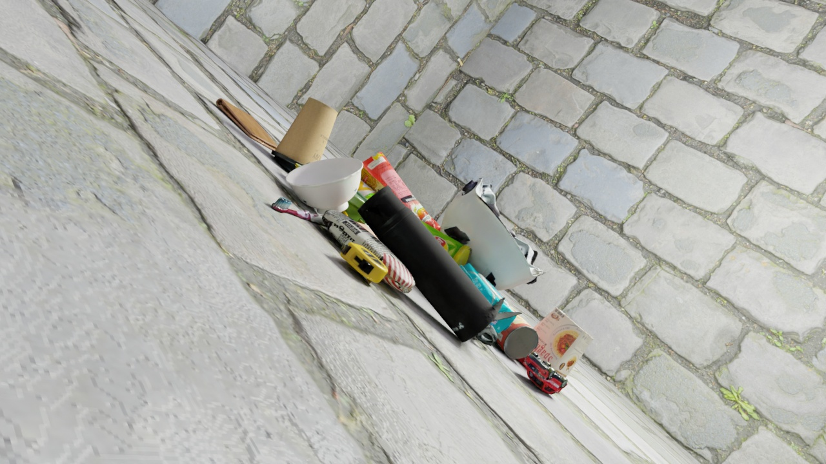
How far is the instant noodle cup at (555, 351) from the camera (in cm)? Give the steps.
Edges: (572, 320), (535, 385)
Real span parallel to the image plane ≈ 14.4 cm
Span in pixels = √((572 − 535)² + (385 − 320)²) = 75 px
Focal length ≈ 590 px
Distance from the camera = focal length × real span / span in pixels = 590 × 14.4 / 75 = 113.3 cm
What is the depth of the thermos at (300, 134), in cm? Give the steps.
Edges: (329, 106), (286, 171)
Real span parallel to the image plane ≈ 14.4 cm
Span in pixels = √((329 − 286)² + (171 − 106)²) = 78 px
Distance from the camera = focal length × real span / span in pixels = 590 × 14.4 / 78 = 108.9 cm
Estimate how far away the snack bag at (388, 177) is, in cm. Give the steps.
Edges: (377, 153), (437, 229)
Real span parallel to the image plane ≈ 19.9 cm
Span in pixels = √((437 − 377)² + (229 − 153)²) = 97 px
Distance from the camera = focal length × real span / span in pixels = 590 × 19.9 / 97 = 121.0 cm
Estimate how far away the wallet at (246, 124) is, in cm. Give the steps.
Edges: (220, 98), (275, 150)
Real span parallel to the image plane ≈ 14.8 cm
Span in pixels = √((275 − 220)² + (150 − 98)²) = 76 px
Distance from the camera = focal length × real span / span in pixels = 590 × 14.8 / 76 = 114.9 cm
